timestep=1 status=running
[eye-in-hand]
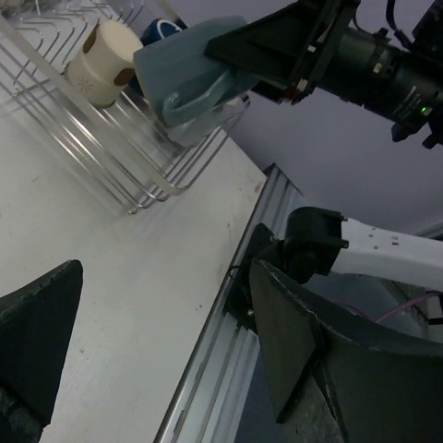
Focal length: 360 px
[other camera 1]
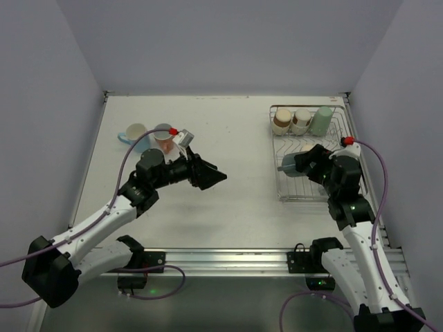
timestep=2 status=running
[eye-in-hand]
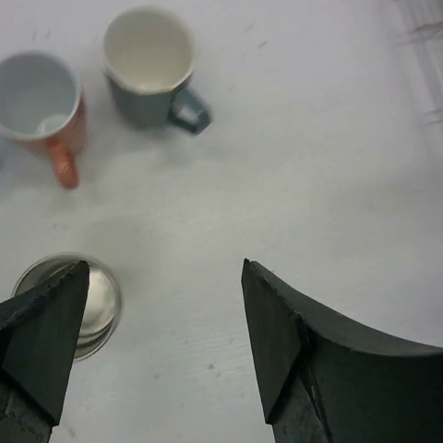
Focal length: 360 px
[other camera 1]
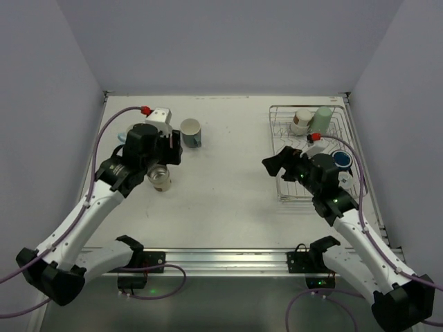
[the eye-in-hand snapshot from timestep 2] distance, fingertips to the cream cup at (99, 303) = 0.25 m
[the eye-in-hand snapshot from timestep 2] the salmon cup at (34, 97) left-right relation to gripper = left
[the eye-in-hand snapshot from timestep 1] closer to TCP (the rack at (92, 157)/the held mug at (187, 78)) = the held mug
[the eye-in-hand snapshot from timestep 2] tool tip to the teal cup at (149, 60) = 0.23 m
